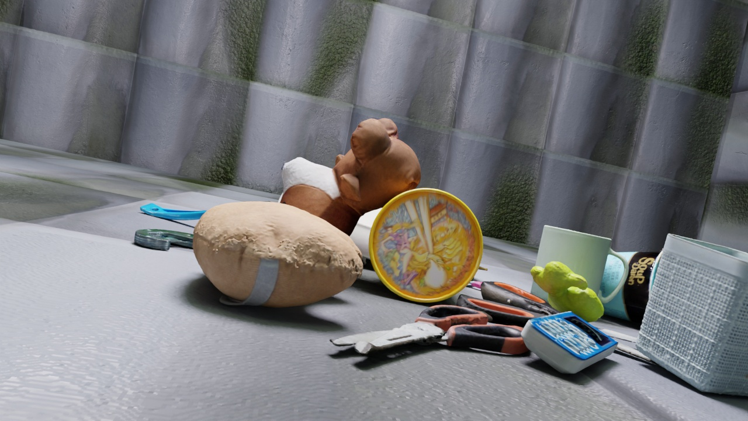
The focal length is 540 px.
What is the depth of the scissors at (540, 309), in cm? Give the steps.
Opposite edges: (456, 302), (641, 353)
True span across the line of sight ≈ 19.9 cm
Apparent span = √((641 - 456)² + (353 - 302)²) = 192 px
Distance = focal length · true span / apparent span = 540 · 19.9 / 192 = 56.0 cm
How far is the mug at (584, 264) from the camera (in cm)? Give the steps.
Opposite edges: (541, 235), (624, 282)
True span across the line of sight ≈ 12.4 cm
Apparent span = √((624 - 541)² + (282 - 235)²) = 95 px
Distance = focal length · true span / apparent span = 540 · 12.4 / 95 = 70.5 cm
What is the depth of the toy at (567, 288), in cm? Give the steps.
Opposite edges: (547, 263), (592, 322)
True span across the line of sight ≈ 8.6 cm
Apparent span = √((592 - 547)² + (322 - 263)²) = 74 px
Distance = focal length · true span / apparent span = 540 · 8.6 / 74 = 62.8 cm
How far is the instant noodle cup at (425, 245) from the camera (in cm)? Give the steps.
Opposite edges: (368, 245), (483, 245)
True span across the line of sight ≈ 13.0 cm
Apparent span = 483 - 368 = 115 px
Distance = focal length · true span / apparent span = 540 · 13.0 / 115 = 61.0 cm
